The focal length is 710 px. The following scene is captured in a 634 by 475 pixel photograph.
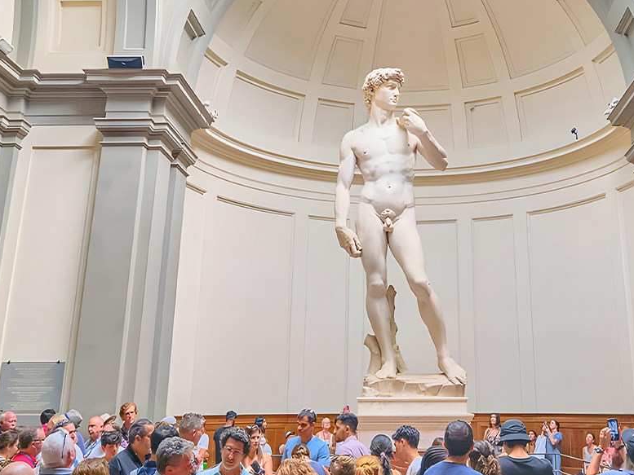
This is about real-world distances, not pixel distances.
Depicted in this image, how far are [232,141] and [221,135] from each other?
0.27 m

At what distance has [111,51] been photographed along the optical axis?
946 cm

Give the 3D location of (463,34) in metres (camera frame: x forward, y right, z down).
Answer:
(13.58, 2.90, -4.01)

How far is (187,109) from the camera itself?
983 centimetres

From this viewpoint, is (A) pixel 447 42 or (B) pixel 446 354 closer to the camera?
(B) pixel 446 354

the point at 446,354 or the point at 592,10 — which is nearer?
the point at 446,354

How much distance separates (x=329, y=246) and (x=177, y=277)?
3590 millimetres

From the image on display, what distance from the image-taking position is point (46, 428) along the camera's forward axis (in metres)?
6.31

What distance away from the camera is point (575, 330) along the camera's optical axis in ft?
40.1

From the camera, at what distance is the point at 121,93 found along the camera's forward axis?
9126 millimetres

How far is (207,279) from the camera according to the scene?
12.4 meters

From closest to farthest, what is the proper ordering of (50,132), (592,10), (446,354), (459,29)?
(446,354) → (50,132) → (592,10) → (459,29)

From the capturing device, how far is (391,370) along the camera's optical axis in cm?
711

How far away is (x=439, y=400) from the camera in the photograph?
6.71 m

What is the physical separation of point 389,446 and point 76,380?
18.4 feet

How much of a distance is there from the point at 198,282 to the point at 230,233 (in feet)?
3.51

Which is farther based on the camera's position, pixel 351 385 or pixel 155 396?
pixel 351 385

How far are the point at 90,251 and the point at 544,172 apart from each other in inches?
318

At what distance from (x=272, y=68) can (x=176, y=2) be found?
404cm

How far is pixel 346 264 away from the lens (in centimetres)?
1358

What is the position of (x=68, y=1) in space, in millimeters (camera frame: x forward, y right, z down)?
(9649, -3278, -3158)

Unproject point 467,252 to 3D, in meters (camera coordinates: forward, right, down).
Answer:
(13.47, 2.89, 0.28)

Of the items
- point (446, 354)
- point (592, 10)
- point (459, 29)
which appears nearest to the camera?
point (446, 354)
